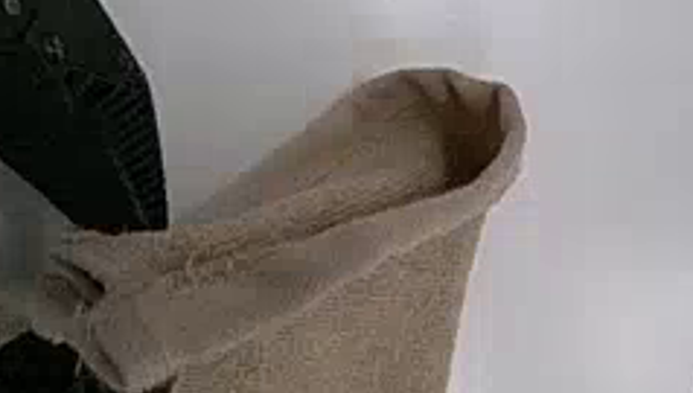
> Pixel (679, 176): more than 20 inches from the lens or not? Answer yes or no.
No
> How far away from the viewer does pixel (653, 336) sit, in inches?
About 15.5 inches
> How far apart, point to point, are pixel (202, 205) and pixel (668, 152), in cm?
About 28.4 centimetres
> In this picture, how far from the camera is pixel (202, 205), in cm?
About 19.1 centimetres
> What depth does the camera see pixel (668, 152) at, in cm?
About 35.4 centimetres
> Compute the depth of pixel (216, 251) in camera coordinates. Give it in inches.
About 6.6 inches
